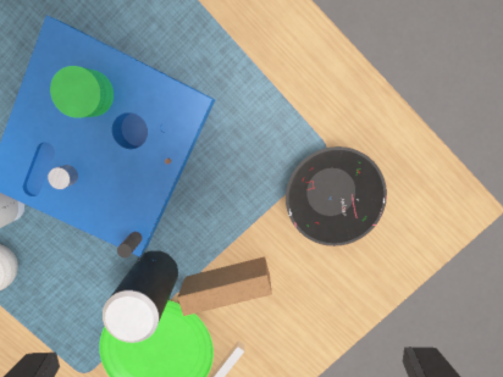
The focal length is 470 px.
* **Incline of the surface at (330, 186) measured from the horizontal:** 0°
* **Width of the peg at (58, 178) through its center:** 0.022 m
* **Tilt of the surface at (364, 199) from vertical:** 40°
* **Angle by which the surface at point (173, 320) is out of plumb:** 88°
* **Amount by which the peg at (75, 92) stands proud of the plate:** 0.043 m
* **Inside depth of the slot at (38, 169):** 0.009 m
